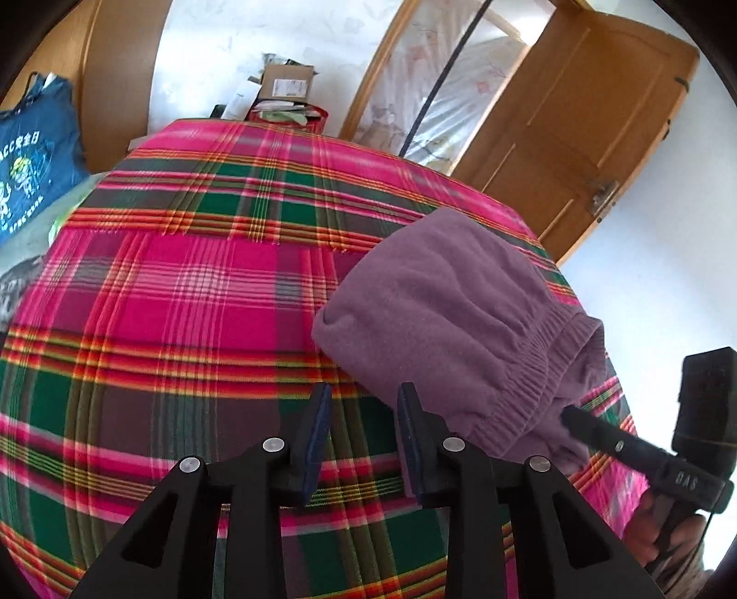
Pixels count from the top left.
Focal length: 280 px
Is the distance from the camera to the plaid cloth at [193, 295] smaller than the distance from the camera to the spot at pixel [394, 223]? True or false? True.
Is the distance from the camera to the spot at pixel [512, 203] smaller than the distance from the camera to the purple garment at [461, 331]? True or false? False.
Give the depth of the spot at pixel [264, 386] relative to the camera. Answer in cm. Approx. 15.3 cm.
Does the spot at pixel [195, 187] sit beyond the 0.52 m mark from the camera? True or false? False.
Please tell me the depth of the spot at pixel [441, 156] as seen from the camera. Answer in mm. Approx. 1632 mm.
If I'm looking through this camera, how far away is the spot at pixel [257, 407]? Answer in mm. Approx. 144 mm.
